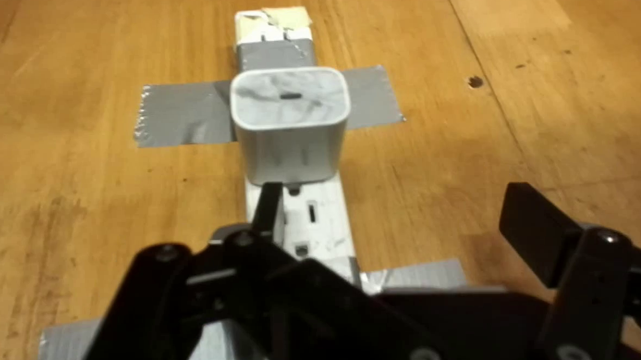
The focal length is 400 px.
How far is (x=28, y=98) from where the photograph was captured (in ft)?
0.798

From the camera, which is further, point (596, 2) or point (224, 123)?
point (596, 2)

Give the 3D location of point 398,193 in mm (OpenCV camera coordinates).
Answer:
(42, 7, 210)

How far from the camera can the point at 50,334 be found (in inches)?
6.90

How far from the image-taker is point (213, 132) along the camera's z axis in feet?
0.755

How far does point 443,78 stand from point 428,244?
11.6cm

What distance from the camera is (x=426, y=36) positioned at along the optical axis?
0.272m

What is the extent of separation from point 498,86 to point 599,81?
0.219ft

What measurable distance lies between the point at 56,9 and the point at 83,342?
0.238m

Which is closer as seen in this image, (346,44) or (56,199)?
(56,199)

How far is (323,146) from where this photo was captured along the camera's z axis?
154mm

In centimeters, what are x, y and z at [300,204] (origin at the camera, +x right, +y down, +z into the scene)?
(-0.9, 1.1, 17.4)

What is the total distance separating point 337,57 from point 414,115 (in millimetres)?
66

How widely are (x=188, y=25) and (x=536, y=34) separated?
9.52 inches

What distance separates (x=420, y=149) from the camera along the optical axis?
0.225 m

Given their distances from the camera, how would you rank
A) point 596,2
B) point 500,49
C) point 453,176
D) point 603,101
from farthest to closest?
point 596,2 → point 500,49 → point 603,101 → point 453,176

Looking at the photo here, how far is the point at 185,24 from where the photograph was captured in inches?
10.95

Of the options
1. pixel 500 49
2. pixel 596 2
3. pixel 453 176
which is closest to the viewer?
pixel 453 176

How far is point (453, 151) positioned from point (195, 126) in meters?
0.149

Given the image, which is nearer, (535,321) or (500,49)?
(535,321)

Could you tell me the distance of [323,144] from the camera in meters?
0.153

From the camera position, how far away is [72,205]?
20.7 cm

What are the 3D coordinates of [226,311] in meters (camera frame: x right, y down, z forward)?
(-0.025, 0.036, 0.108)
